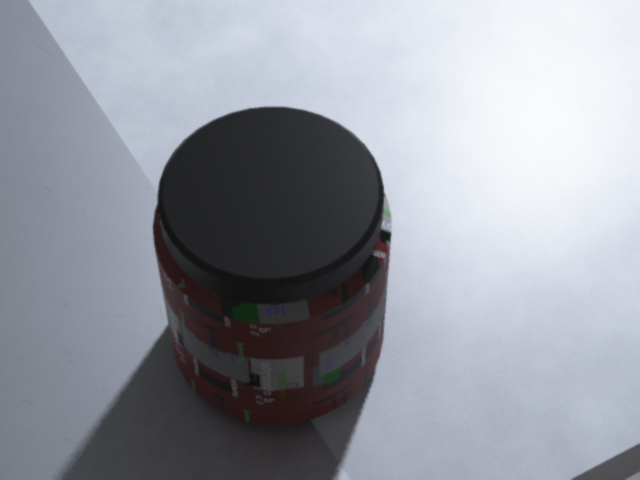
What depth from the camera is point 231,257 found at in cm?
44.5

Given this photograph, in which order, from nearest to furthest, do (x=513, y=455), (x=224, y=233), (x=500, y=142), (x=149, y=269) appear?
(x=224, y=233) → (x=513, y=455) → (x=149, y=269) → (x=500, y=142)

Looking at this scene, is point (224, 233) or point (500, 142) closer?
point (224, 233)

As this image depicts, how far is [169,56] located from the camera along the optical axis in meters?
0.637

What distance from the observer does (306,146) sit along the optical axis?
18.63 inches

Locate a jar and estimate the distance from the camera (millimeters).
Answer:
[274,263], 444 millimeters

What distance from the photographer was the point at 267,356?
1.548 ft

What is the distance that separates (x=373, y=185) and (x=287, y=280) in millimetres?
50

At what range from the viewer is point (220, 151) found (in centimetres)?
47.2

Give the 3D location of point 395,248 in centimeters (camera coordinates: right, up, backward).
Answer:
(3.3, -0.4, -57.2)

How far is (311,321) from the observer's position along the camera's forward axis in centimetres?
45.7

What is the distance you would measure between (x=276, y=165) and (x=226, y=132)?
0.024 m

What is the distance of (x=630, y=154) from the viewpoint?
602mm

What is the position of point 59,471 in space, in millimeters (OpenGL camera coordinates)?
(-101, -90, -510)

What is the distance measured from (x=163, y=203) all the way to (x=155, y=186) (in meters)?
0.135

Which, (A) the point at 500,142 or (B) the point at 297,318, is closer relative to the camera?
(B) the point at 297,318

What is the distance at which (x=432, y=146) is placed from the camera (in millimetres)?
605

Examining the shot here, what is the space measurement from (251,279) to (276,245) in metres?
0.016
